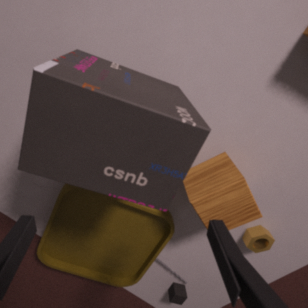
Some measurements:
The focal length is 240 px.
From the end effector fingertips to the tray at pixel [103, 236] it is 14.0 cm.
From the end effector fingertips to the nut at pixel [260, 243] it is 20.4 cm.
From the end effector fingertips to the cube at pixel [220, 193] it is 9.0 cm.
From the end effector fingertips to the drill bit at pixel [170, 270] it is 19.2 cm.
